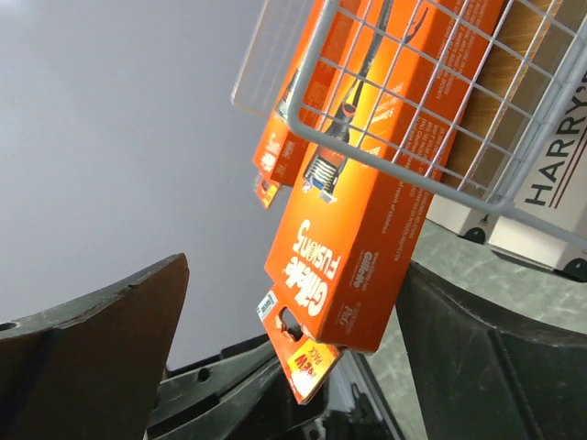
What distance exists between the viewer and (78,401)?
7.8cm

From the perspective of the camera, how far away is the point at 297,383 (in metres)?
0.14

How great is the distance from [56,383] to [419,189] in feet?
0.35

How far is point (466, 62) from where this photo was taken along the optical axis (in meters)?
0.11

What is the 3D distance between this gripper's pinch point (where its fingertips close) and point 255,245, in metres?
0.69

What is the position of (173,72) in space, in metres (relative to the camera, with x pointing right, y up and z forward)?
(-0.239, 0.274, 0.677)

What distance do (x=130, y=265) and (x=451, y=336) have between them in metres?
0.81

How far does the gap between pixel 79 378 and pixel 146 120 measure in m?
0.70

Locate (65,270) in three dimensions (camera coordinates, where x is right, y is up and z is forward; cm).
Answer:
(-50.3, -11.3, 76.4)

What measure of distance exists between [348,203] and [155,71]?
0.67 meters

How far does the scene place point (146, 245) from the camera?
781 mm

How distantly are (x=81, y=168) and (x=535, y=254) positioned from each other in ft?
2.48

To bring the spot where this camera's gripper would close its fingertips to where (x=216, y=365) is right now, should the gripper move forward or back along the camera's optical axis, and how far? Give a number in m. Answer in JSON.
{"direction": "forward", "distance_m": 0.050}

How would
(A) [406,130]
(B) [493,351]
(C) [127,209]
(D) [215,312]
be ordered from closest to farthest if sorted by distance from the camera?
1. (B) [493,351]
2. (A) [406,130]
3. (C) [127,209]
4. (D) [215,312]

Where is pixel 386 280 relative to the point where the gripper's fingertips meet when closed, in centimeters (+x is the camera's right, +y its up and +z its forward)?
(3.4, -0.3, -2.8)

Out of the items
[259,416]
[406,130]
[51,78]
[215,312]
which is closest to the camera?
[406,130]

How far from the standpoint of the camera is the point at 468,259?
2.132 feet

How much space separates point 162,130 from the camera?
27.82 inches

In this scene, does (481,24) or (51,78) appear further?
(51,78)

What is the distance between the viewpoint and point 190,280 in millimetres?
831

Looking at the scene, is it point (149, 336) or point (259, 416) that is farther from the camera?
point (259, 416)

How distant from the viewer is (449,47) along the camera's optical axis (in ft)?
0.35

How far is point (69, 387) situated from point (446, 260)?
2.333ft

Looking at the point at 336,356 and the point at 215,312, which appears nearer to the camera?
the point at 336,356

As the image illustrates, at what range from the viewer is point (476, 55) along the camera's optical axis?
0.11 metres

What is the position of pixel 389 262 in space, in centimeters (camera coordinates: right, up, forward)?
(3.0, -1.5, 12.1)

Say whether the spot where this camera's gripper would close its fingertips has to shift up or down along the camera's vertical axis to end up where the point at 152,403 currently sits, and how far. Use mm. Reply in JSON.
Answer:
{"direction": "down", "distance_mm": 42}
